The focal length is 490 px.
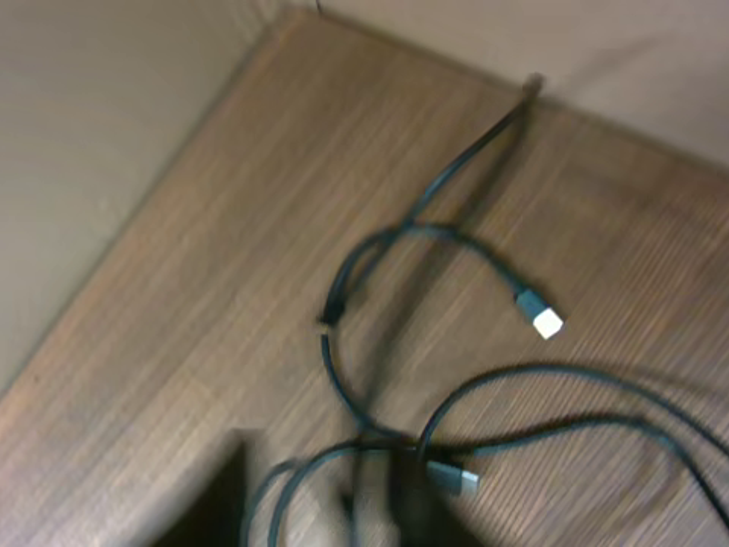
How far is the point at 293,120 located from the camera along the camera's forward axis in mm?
411

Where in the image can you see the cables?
[333,300]

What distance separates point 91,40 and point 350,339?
276 millimetres

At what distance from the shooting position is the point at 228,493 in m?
0.07

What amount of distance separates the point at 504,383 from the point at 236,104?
1.052 feet

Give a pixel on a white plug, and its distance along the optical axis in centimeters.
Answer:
(545, 321), 31.7 centimeters

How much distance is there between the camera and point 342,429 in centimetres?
33.3

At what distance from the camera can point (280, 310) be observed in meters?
0.37

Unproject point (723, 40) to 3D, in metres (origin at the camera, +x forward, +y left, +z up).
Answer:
(0.245, -0.168, 0.110)

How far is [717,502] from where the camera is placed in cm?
27.4

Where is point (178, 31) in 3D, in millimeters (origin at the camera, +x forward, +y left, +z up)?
(375, 147, 191)

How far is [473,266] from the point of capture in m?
0.34

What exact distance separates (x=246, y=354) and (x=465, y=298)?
0.540ft

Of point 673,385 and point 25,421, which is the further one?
point 25,421

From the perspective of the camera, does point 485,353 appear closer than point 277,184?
Yes

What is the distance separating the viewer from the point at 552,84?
1.120 ft

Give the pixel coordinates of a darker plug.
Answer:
[451,477]

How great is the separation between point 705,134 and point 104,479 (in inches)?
18.55

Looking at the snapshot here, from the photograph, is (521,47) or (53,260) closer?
(521,47)

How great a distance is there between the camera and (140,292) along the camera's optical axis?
0.40 m
